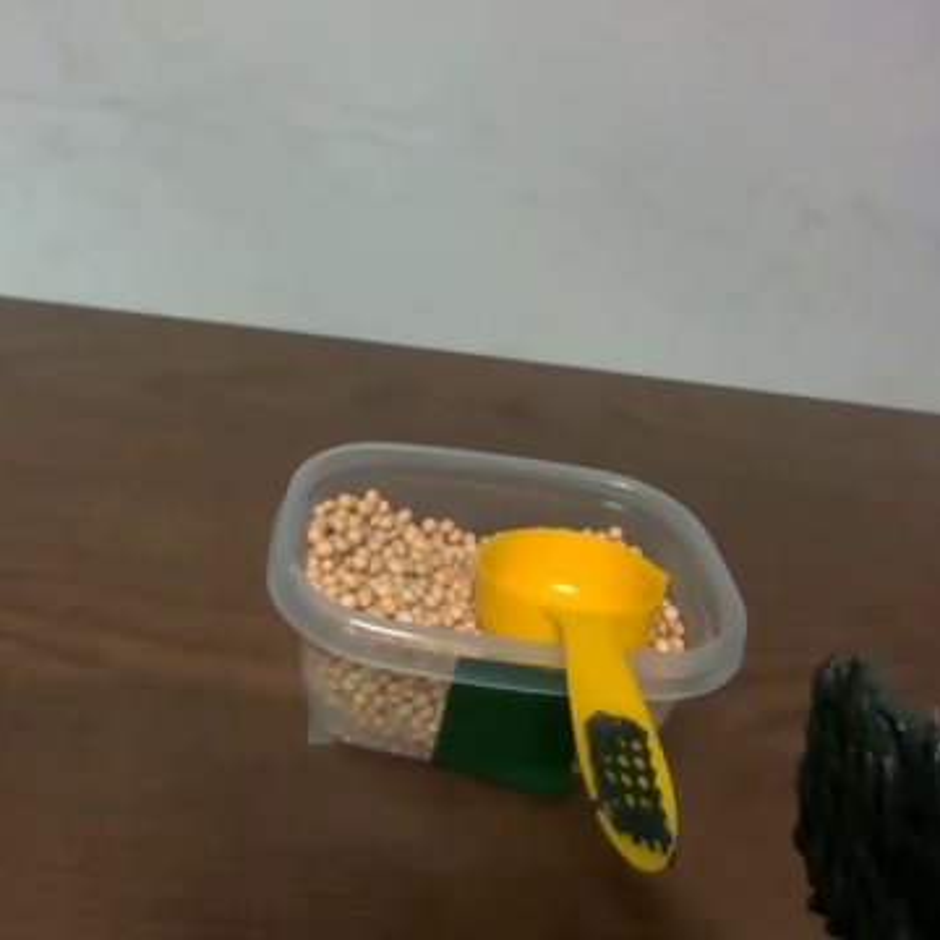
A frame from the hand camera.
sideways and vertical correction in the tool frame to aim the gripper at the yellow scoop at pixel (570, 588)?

7.1 centimeters right, 9.1 centimeters down

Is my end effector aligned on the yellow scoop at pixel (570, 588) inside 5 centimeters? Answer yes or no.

no

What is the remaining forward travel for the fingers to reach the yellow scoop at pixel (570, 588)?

18.1 centimeters

